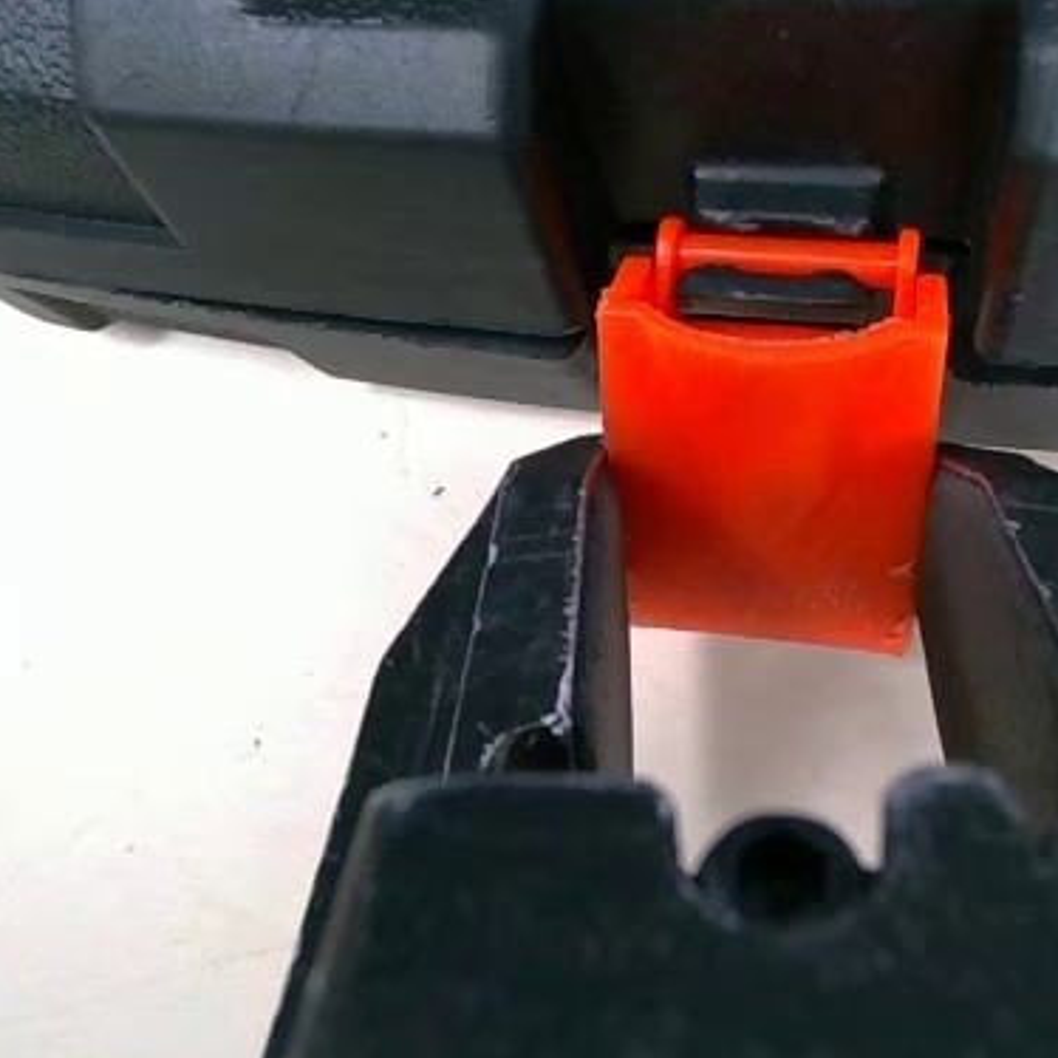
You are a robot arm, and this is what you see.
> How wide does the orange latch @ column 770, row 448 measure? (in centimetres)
2.8 centimetres or so.
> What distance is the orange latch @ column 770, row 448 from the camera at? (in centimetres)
9.6 centimetres, roughly.
